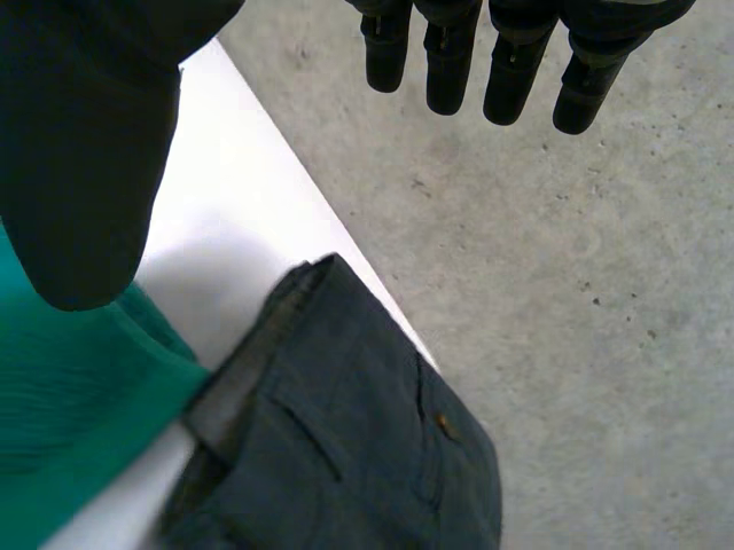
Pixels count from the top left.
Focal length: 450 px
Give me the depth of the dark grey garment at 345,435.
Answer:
198 mm
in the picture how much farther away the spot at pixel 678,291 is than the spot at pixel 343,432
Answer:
308 mm
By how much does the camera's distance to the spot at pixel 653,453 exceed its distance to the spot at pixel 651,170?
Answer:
87 mm
